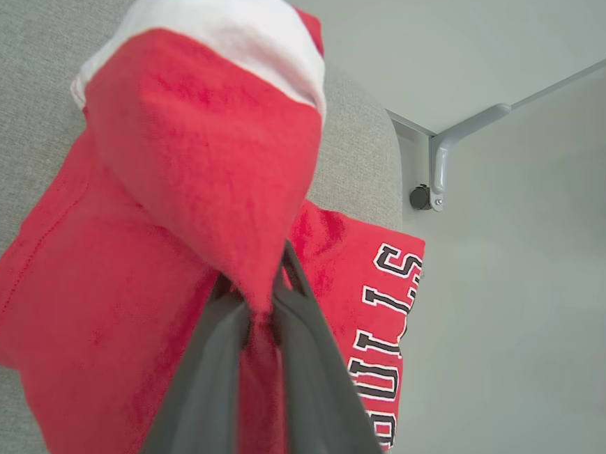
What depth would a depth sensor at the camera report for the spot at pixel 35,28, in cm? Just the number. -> 18.9
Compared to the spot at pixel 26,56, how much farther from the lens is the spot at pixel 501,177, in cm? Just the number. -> 112.1
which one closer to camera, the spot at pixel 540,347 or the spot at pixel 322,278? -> spot at pixel 322,278
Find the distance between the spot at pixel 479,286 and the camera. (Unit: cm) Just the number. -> 112.0
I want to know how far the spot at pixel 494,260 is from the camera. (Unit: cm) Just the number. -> 117.8
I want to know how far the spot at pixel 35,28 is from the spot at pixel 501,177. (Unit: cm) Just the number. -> 140.2
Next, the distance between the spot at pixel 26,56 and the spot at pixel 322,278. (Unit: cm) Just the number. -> 23.6
